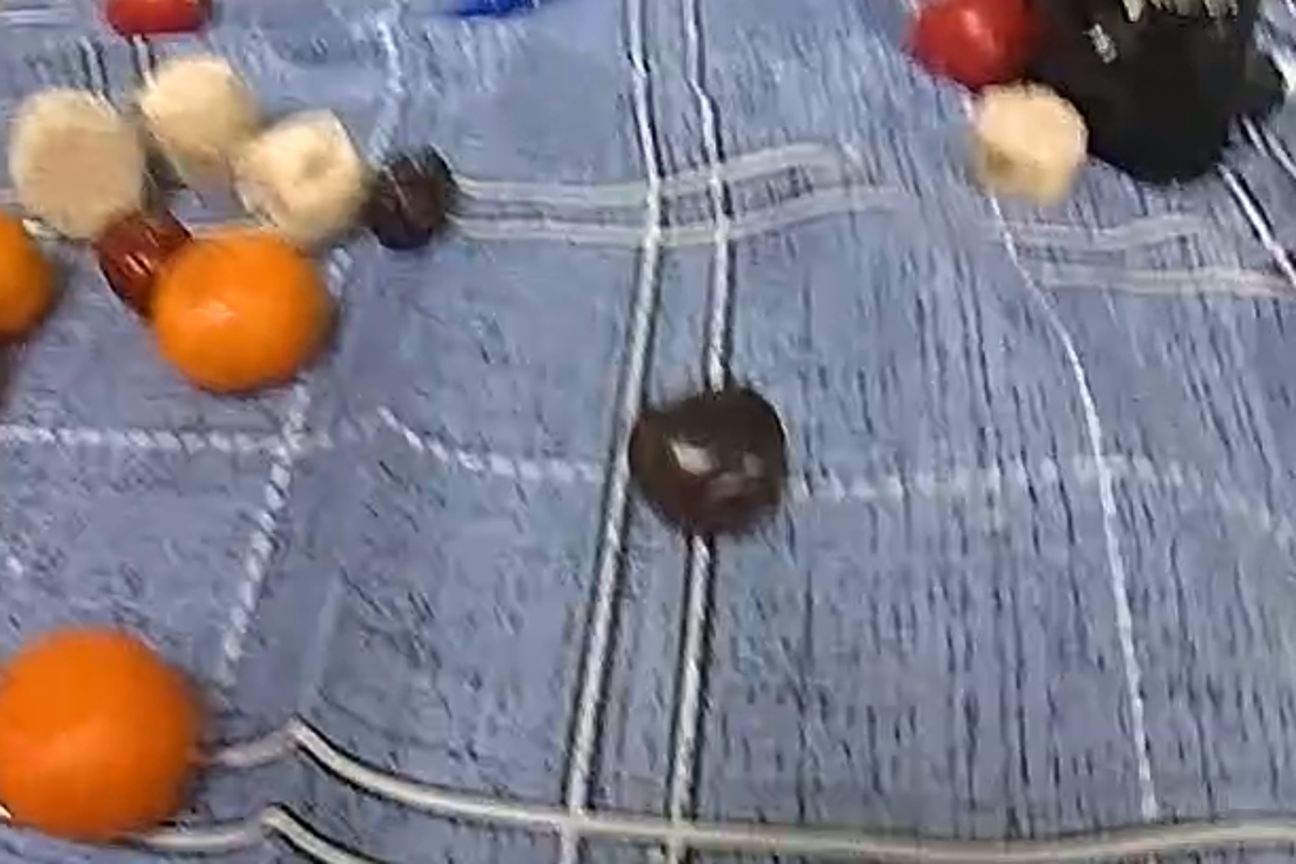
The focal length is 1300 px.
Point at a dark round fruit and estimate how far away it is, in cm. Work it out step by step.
Position in the image: (708, 462)
Opposite edges: (630, 474), (788, 455)
Apparent span = sqrt((788 - 630)^2 + (474 - 455)^2) = 159 px
True span: about 2.7 cm
Distance from the camera = focal length * true span / apparent span = 1300 * 2.7 / 159 = 22.1 cm
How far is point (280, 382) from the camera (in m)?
0.262
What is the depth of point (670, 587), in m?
0.217
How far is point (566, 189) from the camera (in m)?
0.292
